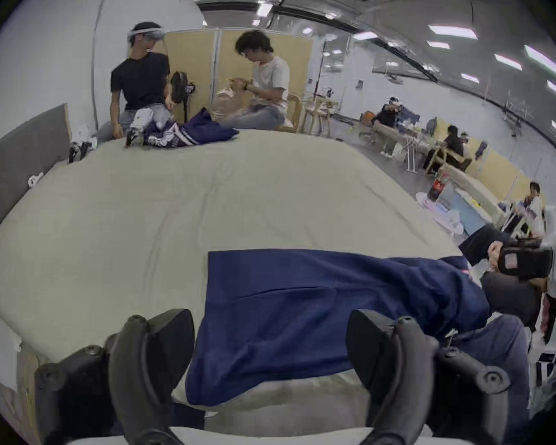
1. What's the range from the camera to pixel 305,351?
0.213 m
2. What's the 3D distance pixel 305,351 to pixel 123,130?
1.652 m
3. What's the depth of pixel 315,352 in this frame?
0.213 m
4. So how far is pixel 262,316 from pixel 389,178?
0.832 m
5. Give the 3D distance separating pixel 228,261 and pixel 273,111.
1.365 m
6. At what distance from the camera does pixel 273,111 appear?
1.300 m
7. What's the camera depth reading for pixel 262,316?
0.243 m
